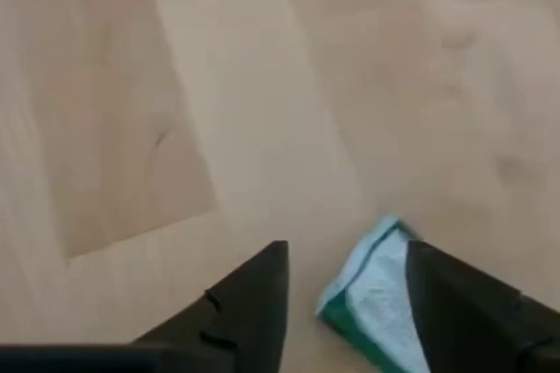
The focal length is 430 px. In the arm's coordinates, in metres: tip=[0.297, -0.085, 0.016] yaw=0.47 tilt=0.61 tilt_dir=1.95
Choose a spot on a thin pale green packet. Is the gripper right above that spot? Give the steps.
Thin pale green packet: pixel (362, 307)
Where the gripper would land: (332, 265)
Offset right in the image ≈ 0.010 m
Offset up in the image ≈ -0.014 m
Image right, in the arm's axes = (cos(yaw), sin(yaw)) = (cos(0.47), sin(0.47)) = (0.892, 0.453)
Image up, in the arm's axes = (-sin(yaw), cos(yaw)) = (-0.453, 0.892)
Move = offset right × image right + offset up × image up = 0.010 × (0.892, 0.453) + (-0.014) × (-0.453, 0.892) = (0.015, -0.008) m
New position = tip + move = (0.297, -0.085) + (0.015, -0.008) = (0.312, -0.093) m
Distance to move = √(0.015² + (-0.008)²) = 0.017 m
Lined up (within 0.02 m)? 0.017 < 0.02, so yes
